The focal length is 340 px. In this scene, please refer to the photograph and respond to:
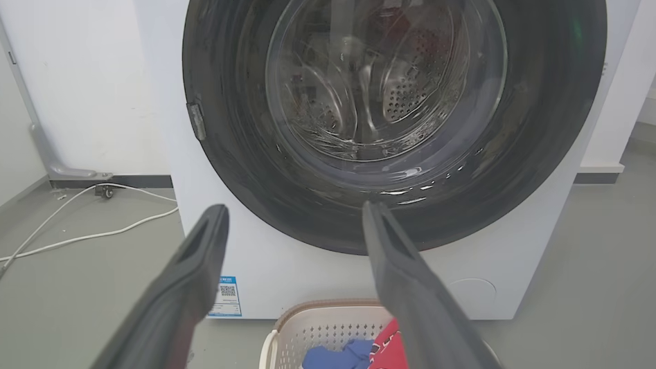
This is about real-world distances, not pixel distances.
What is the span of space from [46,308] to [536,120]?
1.01m

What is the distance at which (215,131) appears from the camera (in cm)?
43.6

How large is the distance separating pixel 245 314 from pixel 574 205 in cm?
105.2

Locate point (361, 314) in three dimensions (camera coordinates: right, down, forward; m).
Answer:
(0.055, 0.217, 0.562)

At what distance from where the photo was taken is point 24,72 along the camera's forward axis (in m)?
0.98

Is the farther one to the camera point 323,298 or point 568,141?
point 323,298

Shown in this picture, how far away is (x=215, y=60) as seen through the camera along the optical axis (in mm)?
397

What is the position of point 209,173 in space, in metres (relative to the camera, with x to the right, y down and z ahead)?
(-0.179, -0.016, 0.501)

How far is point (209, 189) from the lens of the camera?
51.5cm

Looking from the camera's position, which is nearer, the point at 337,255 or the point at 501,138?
the point at 501,138

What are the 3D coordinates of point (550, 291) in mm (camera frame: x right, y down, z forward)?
(508, 245, 783)

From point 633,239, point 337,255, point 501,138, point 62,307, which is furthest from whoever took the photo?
point 633,239

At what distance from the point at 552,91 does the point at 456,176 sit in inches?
6.01

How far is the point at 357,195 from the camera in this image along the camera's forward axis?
1.672ft

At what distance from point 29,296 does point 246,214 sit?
65.1 centimetres

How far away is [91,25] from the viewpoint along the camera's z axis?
3.019ft

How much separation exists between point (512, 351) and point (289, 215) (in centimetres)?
51.5

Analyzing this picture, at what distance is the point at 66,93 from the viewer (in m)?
1.01

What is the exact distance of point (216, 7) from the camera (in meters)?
0.37

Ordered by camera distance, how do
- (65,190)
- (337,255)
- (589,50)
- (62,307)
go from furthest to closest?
1. (65,190)
2. (62,307)
3. (337,255)
4. (589,50)

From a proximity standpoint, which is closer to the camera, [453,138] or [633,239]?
[453,138]

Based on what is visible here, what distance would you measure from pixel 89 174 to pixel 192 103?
0.97 meters

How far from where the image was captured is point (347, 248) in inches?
20.67
